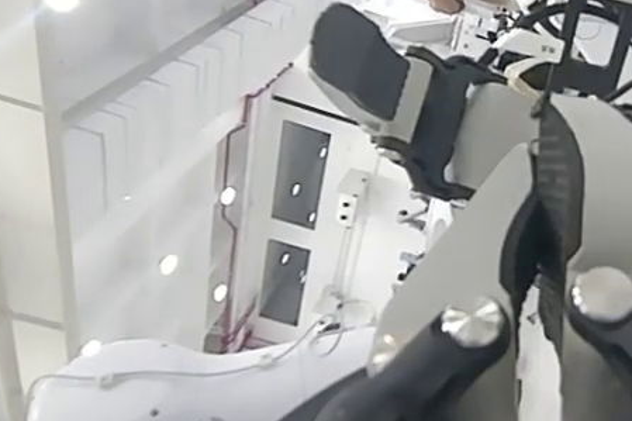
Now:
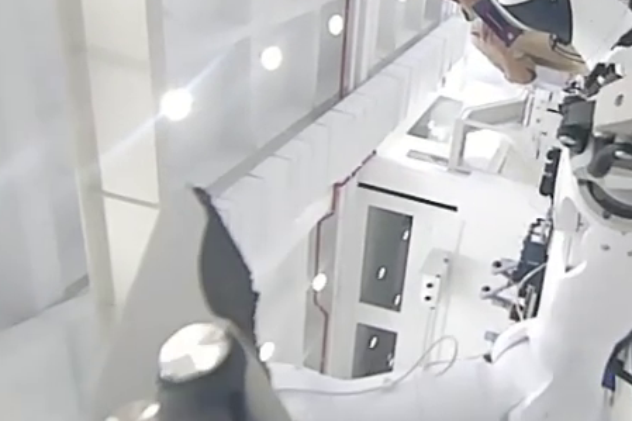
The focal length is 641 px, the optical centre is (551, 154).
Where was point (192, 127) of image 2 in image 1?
[80, 22]
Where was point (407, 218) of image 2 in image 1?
[324, 136]
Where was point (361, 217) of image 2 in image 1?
[274, 131]
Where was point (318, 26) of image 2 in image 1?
out of view
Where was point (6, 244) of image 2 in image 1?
out of view
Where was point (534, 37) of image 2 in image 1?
out of view
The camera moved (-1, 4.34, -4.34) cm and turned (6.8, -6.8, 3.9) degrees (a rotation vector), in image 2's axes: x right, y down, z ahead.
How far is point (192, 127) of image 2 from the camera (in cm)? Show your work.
Same point in image 1: (80, 22)
Lens distortion: too large to triangulate
Estimated depth ≈ 461.2 cm
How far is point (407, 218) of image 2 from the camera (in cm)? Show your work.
Same point in image 1: (324, 136)
Lens distortion: small
Corrected for the turn = (324, 136) rotated by (-6.8, 6.8, -3.9) degrees = (408, 224)
Disparity in y = 224 − 218 = 6 px, too small to triangulate
Estimated depth ≈ 585.7 cm
